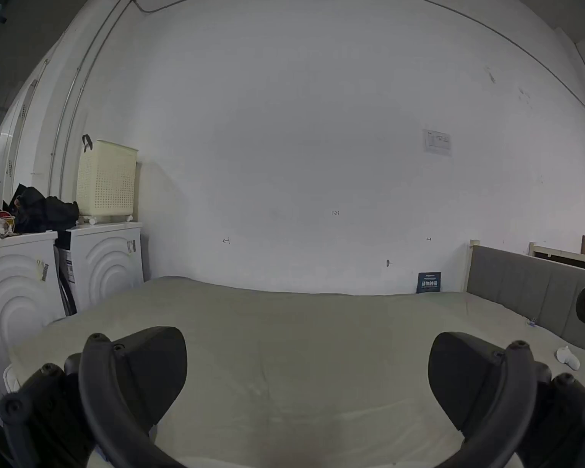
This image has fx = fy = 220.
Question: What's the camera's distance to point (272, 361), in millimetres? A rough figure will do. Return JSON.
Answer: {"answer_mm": 577}

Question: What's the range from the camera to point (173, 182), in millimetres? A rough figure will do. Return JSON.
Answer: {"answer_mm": 1309}

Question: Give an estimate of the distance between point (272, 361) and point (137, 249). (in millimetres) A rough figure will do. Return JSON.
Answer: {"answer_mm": 1167}

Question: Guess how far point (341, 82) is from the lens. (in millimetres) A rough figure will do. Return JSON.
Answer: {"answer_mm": 1157}

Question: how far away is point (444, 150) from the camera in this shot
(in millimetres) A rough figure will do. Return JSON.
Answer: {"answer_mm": 1134}

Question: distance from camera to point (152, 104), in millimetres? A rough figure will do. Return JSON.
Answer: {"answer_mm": 1284}

